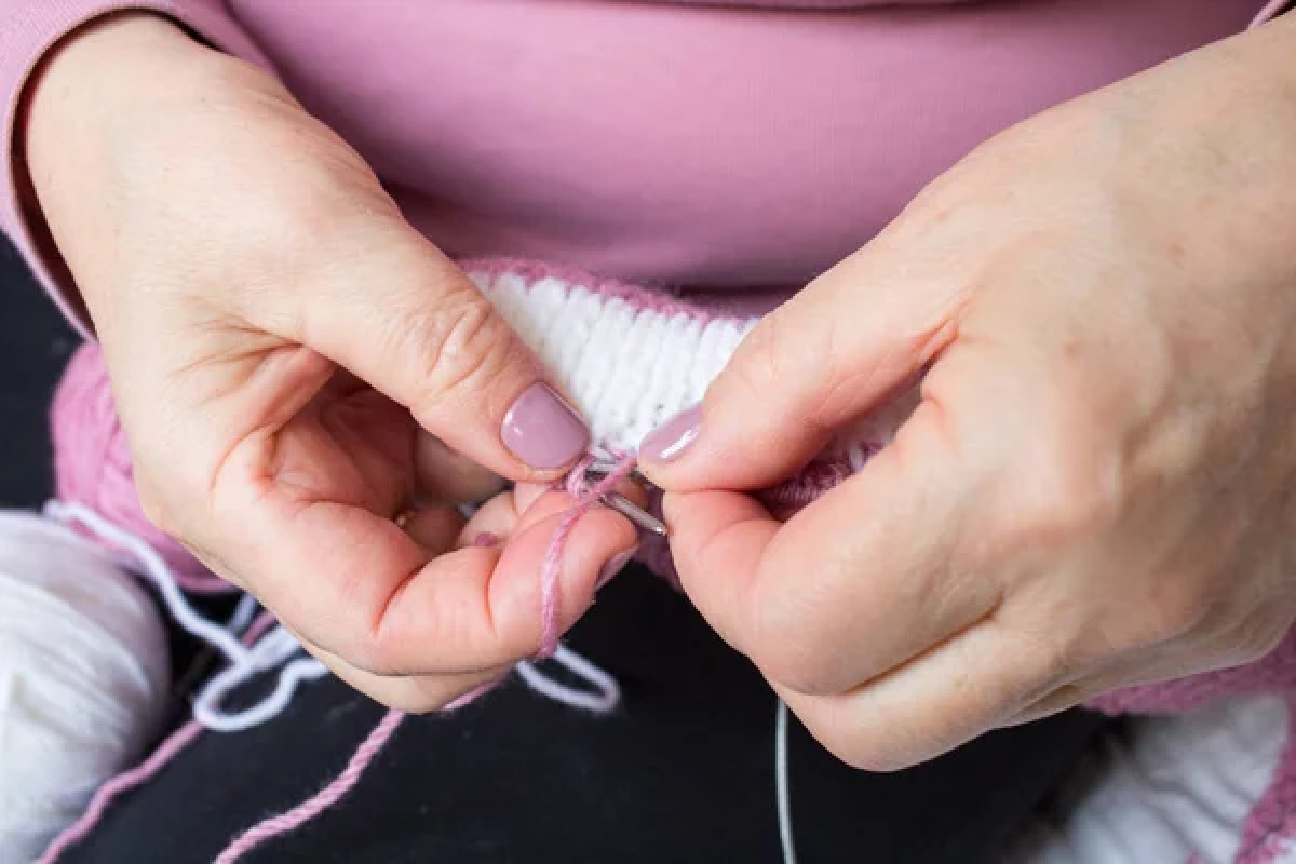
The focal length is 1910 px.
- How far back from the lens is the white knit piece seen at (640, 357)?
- Close to 31cm.
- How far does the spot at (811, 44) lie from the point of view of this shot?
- Depth: 32cm.
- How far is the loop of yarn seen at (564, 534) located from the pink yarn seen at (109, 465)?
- It's about 15cm.
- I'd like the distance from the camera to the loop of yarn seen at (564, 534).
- I'd estimate 28cm.
